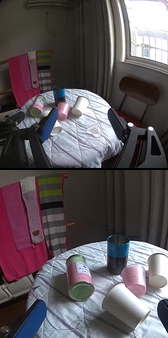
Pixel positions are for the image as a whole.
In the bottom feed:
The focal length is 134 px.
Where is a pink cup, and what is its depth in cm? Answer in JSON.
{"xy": [135, 279], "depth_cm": 31.5}
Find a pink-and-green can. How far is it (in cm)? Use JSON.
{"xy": [79, 279], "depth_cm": 30.8}
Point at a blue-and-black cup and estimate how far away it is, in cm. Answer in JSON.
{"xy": [117, 254], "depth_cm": 37.7}
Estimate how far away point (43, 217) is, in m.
0.993
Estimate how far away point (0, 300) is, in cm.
102.3
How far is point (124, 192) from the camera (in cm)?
111.2
